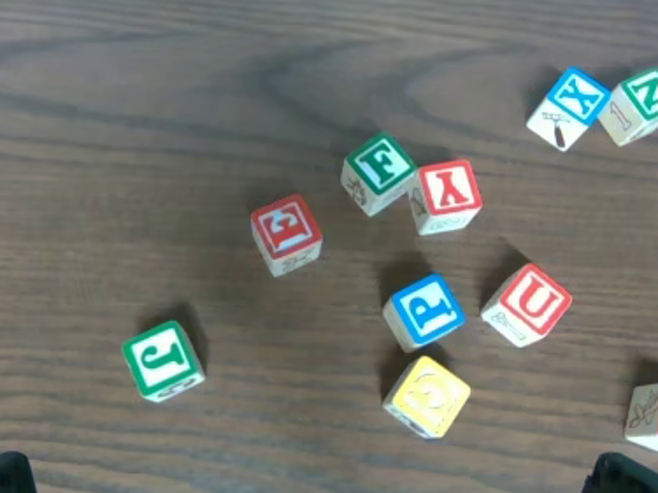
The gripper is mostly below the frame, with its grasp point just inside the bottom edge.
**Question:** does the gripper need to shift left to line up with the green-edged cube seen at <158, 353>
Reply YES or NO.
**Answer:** YES

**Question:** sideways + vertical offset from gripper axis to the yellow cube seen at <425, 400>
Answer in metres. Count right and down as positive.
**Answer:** (0.060, 0.104)

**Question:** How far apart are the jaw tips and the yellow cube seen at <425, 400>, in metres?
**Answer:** 0.198

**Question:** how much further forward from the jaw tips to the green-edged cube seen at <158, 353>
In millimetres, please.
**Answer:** 169

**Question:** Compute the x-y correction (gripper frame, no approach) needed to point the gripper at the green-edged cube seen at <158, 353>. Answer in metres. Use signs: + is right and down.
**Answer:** (-0.073, 0.083)

